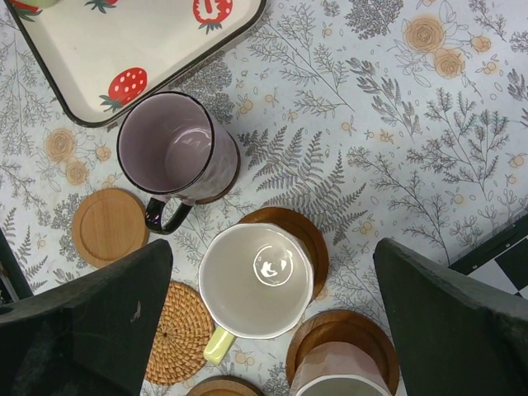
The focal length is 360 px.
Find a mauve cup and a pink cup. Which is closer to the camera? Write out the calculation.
Mauve cup: at (177, 150), depth ≈ 39.1 cm
Pink cup: at (337, 370), depth ≈ 24.8 cm
Compare the depths: 24.8 < 39.1
Closer to the camera: pink cup
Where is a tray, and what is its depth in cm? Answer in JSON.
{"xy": [115, 47], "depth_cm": 41.6}
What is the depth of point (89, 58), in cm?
41.9
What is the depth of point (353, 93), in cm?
37.9
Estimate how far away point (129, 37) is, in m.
0.41
